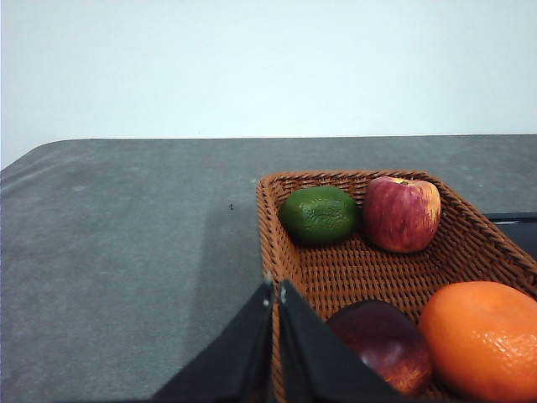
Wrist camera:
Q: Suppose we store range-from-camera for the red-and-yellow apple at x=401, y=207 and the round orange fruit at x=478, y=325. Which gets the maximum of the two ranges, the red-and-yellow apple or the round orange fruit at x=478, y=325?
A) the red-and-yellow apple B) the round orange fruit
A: A
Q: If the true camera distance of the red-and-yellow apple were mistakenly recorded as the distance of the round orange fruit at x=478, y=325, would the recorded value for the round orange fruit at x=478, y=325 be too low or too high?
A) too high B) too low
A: A
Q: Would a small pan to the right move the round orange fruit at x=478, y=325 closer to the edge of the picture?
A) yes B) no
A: B
